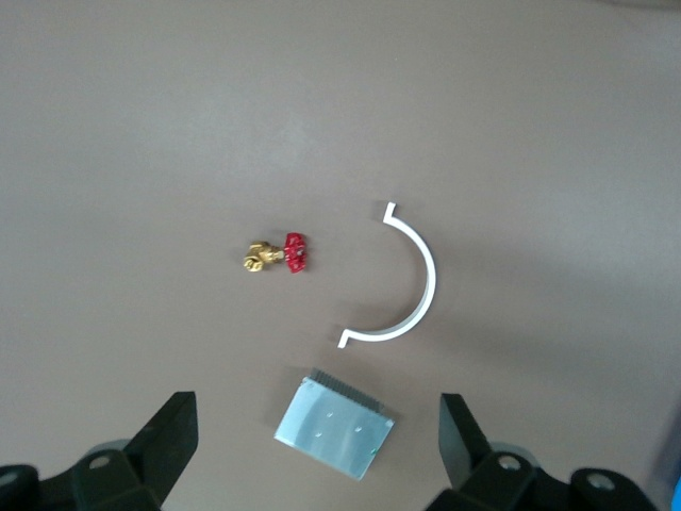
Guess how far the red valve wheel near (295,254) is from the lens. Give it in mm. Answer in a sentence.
The distance between the lens and the red valve wheel near (295,254) is 506 millimetres.
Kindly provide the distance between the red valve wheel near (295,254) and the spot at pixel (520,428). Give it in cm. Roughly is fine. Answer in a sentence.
The red valve wheel near (295,254) and the spot at pixel (520,428) are 38 centimetres apart.
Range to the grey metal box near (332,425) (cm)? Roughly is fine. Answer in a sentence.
In this image, the depth of the grey metal box near (332,425) is roughly 54 centimetres.
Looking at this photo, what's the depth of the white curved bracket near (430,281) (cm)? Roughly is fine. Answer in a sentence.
The white curved bracket near (430,281) sits 52 centimetres from the camera.
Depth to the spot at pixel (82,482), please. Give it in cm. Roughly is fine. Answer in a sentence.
The spot at pixel (82,482) appears at a camera distance of 10 centimetres.
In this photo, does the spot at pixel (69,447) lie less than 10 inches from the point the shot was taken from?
no
